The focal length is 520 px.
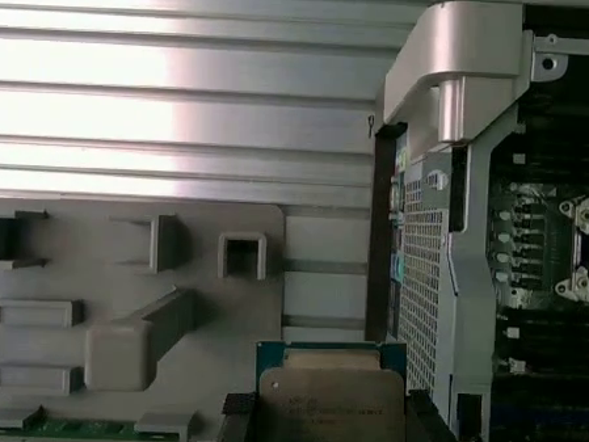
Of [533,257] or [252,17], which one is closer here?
[533,257]

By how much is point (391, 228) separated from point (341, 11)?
16.4 cm

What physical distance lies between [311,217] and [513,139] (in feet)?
0.485

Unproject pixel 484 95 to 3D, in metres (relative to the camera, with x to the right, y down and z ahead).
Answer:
(0.077, -0.051, 0.209)

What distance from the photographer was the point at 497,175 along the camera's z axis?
0.353 m

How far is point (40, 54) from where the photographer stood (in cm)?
38.1

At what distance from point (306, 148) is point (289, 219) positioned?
53mm

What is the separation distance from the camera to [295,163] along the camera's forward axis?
0.379m

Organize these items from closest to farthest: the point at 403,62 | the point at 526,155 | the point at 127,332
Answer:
the point at 127,332 < the point at 403,62 < the point at 526,155

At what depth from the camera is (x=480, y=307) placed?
20.6 centimetres

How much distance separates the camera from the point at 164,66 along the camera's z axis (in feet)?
1.247

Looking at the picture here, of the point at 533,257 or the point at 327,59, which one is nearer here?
the point at 533,257

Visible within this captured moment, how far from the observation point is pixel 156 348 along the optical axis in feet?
0.824

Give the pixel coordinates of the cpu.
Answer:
[331,433]

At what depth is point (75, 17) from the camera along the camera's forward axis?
1.250 ft

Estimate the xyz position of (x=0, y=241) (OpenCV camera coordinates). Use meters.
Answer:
(-0.205, 0.015, 0.363)

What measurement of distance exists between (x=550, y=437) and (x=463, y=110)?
229mm

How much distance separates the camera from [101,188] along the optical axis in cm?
38.0
